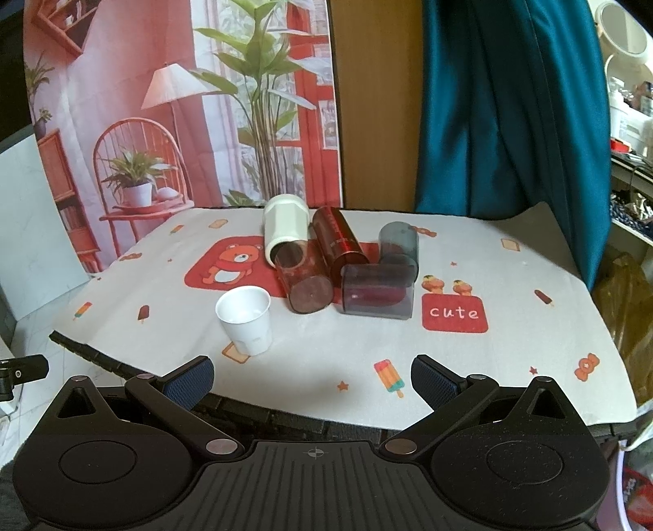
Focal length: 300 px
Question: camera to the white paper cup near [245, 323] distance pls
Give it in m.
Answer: 0.305 m

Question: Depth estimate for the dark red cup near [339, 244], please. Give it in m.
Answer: 0.435 m

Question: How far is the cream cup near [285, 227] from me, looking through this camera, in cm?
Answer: 46.2 cm

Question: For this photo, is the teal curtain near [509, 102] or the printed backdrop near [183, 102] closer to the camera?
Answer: The teal curtain

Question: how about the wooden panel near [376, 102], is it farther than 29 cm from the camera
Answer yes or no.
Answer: Yes

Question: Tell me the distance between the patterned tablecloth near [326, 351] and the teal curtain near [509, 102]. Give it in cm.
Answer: 49.3 cm

